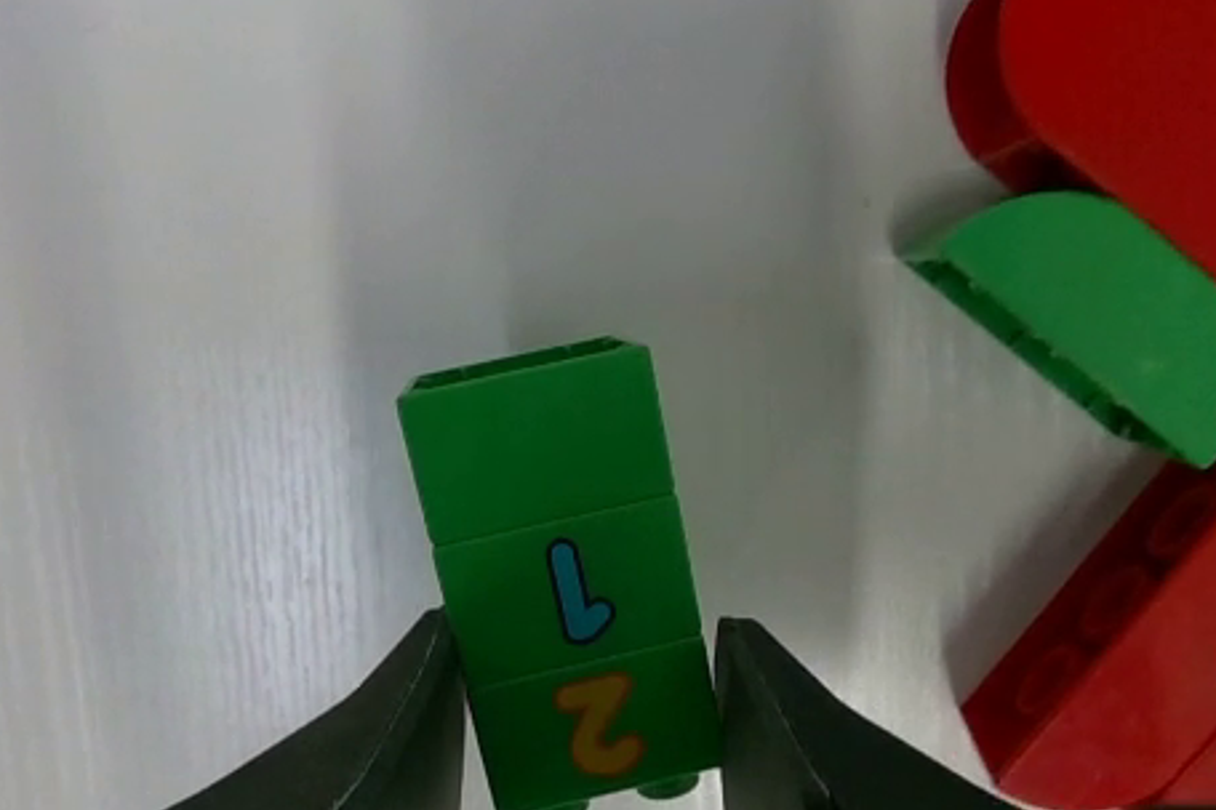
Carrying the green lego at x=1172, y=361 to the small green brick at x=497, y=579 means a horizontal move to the left in the frame.
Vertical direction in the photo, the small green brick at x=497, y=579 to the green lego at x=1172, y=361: up.
